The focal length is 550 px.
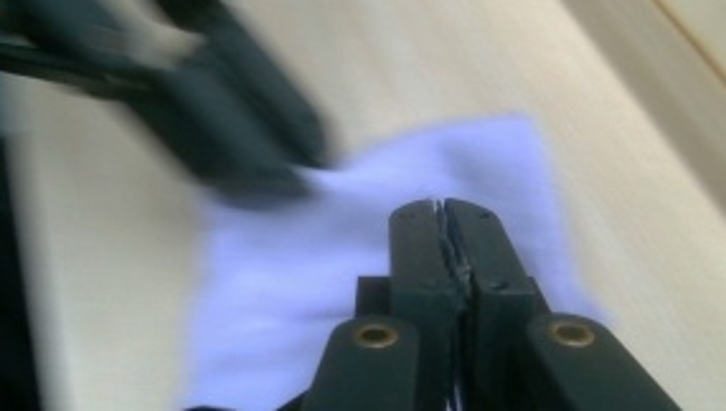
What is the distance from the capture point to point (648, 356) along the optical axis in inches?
5.23

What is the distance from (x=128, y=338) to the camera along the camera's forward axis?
0.447 ft

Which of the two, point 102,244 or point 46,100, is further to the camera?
point 46,100

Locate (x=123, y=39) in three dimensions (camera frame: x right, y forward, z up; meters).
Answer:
(-0.044, 0.104, 0.031)

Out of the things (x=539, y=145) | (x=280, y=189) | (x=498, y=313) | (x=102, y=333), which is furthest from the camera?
(x=539, y=145)

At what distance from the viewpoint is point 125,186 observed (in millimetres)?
155

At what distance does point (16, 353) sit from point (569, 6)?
0.260 meters

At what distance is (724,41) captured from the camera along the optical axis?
163 millimetres

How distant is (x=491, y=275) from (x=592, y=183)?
9.9 cm

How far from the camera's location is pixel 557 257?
0.465 ft

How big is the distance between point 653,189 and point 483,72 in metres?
0.062

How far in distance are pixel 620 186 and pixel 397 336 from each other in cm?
11.7

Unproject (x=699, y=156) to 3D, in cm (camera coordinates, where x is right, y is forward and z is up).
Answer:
(10.0, 15.9, 1.5)

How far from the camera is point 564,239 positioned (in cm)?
14.6

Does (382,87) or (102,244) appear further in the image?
(382,87)

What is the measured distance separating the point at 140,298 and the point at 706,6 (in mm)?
183

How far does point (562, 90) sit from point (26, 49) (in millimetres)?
141

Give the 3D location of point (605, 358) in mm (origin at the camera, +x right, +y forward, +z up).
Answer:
(26, 59, -17)

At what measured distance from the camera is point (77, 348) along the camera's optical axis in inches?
5.33

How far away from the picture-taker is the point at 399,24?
183 mm

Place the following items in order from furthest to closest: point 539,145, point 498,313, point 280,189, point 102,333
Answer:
point 539,145, point 102,333, point 280,189, point 498,313

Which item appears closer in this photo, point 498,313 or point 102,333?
point 498,313

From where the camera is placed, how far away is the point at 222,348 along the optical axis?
12.4 cm
